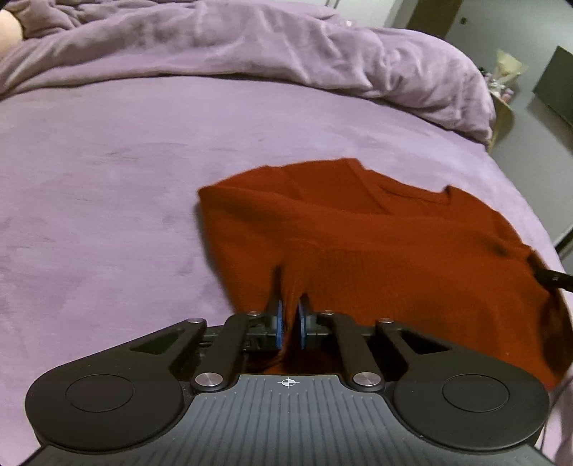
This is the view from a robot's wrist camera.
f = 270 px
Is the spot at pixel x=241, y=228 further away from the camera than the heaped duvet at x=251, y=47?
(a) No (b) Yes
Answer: a
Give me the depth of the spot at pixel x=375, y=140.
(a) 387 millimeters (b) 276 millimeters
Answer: a
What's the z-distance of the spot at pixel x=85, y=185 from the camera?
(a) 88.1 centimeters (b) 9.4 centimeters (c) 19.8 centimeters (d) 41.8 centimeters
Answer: c
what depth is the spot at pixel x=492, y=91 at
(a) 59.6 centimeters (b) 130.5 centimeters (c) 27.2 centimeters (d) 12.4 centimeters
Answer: b
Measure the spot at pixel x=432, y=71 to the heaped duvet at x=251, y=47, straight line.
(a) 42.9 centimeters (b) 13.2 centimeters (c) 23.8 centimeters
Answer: a
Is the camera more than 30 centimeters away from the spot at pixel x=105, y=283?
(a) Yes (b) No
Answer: b
